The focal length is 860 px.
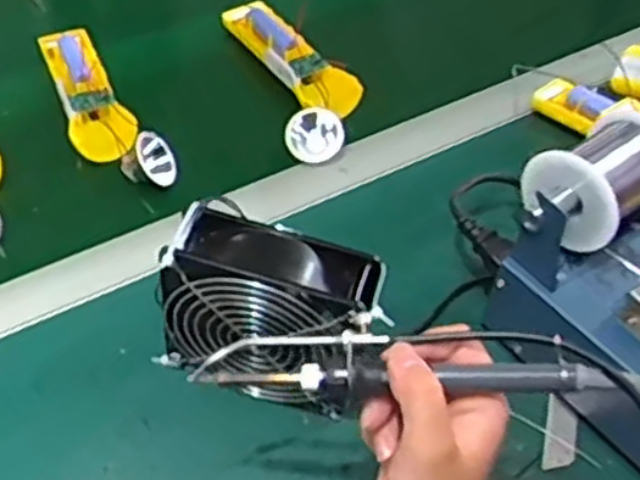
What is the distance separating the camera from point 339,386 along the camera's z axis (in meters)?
0.42

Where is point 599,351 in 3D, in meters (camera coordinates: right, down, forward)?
(0.162, 0.065, 0.514)

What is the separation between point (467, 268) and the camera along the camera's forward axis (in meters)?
0.62

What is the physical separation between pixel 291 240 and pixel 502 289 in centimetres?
15.1

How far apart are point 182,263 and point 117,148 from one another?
0.22 meters

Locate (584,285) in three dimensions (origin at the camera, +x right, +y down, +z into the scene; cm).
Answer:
(15.8, 2.8, 53.2)

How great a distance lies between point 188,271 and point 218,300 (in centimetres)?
2.4

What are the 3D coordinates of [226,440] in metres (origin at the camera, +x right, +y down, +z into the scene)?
(-0.058, 0.124, 0.525)

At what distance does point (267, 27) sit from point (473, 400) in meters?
0.45

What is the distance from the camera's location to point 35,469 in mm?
500

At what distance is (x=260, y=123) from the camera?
3.559ft

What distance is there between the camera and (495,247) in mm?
574

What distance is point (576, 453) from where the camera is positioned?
535 mm

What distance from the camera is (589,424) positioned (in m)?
0.54

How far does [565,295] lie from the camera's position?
1.717 feet

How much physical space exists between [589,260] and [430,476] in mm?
206

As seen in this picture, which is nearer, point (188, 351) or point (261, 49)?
point (188, 351)

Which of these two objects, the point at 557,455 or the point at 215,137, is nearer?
the point at 557,455

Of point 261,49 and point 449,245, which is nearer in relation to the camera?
point 449,245

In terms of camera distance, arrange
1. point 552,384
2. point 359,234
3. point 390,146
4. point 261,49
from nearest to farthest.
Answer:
1. point 552,384
2. point 359,234
3. point 390,146
4. point 261,49

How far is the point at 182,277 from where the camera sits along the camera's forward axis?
1.572 feet

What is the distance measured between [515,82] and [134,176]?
0.33 m

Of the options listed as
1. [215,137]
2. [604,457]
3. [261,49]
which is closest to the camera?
[604,457]
